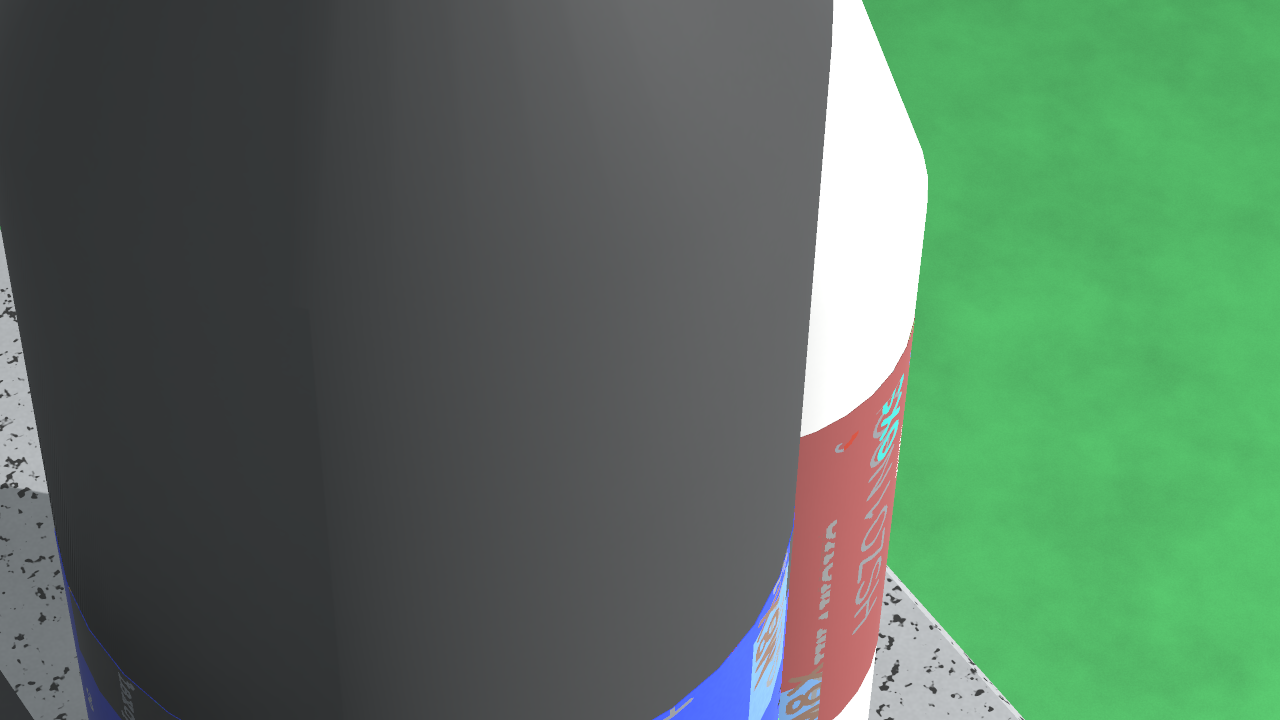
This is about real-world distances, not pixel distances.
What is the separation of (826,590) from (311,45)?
203mm

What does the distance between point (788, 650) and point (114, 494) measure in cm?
16.4

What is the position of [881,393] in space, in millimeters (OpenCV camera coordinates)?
(33, 5, 468)

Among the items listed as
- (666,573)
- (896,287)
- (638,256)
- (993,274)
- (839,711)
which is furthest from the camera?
(993,274)

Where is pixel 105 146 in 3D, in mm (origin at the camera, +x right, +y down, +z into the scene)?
(-50, -20, 319)

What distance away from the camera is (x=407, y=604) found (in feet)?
1.144

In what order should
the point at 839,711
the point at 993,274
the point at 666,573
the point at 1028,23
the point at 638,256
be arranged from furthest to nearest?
1. the point at 1028,23
2. the point at 993,274
3. the point at 839,711
4. the point at 666,573
5. the point at 638,256

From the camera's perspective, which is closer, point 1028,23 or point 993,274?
point 993,274

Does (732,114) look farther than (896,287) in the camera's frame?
No

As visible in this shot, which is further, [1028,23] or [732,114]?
[1028,23]

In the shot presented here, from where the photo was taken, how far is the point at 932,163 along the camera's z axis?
1780 mm

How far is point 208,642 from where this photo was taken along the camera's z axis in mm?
363

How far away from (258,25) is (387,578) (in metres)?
0.066

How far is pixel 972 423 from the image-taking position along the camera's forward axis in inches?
65.40

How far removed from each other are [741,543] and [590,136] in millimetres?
73

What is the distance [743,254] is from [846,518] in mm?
153

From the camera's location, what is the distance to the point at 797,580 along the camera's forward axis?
48.5cm

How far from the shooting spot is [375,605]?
0.349 meters

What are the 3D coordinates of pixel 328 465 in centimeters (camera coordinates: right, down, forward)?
(-3.1, 1.0, 33.3)

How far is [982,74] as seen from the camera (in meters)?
1.826

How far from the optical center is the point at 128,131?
1.039 ft

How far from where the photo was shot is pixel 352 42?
30.6 centimetres

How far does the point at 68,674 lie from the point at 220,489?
24.2 centimetres
